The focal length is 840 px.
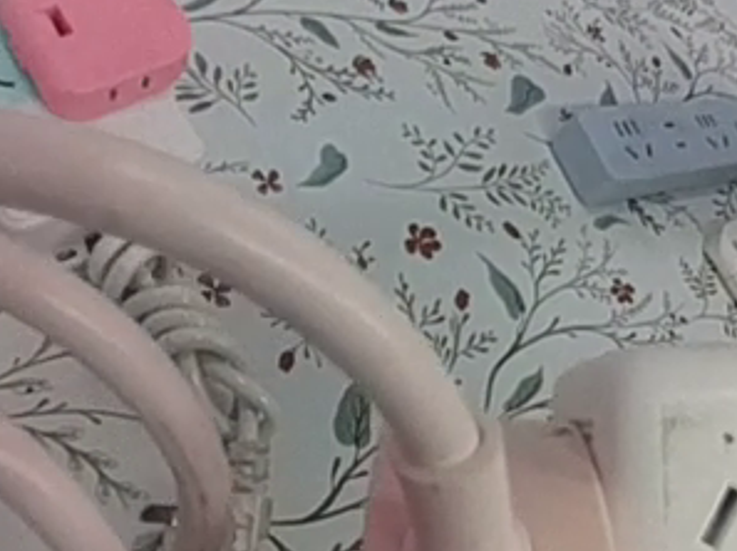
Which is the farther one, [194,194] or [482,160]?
[482,160]

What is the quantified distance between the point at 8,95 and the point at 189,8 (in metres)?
0.116

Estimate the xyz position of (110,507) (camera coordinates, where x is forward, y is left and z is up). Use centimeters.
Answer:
(24.8, 8.1, -7.0)

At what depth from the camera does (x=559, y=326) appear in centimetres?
35.7

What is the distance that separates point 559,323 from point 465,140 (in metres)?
0.097

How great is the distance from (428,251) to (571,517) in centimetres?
26.4

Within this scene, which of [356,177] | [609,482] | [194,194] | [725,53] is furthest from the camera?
[725,53]

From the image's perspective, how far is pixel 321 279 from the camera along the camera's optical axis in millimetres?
62

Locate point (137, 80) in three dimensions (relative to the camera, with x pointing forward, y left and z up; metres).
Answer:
(0.274, 0.078, 0.065)

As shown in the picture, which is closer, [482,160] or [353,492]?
[353,492]

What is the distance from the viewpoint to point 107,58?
0.269 metres

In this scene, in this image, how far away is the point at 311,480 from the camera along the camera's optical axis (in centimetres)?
28.0

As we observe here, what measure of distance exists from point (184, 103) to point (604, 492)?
27.8cm

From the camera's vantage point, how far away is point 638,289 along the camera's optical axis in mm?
389

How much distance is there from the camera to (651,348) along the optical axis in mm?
99

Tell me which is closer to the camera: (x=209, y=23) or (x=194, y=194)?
(x=194, y=194)

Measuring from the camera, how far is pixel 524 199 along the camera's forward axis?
0.386 meters

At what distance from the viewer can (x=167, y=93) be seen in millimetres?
293

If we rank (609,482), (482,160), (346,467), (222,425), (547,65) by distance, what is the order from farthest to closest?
1. (547,65)
2. (482,160)
3. (346,467)
4. (222,425)
5. (609,482)

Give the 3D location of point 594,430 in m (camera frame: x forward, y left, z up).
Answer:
(0.096, -0.027, -0.018)

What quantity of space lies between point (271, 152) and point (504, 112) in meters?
0.131

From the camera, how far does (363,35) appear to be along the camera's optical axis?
0.394 m

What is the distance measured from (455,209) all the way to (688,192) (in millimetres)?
161
